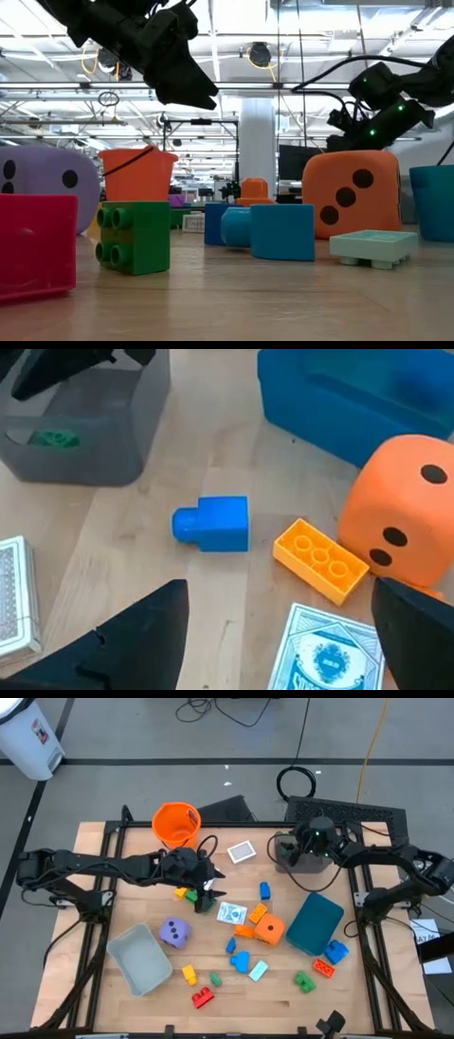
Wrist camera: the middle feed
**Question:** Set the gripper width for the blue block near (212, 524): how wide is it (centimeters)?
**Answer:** Approx. 5.9 cm

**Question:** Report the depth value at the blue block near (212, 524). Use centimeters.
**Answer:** Approx. 29.8 cm

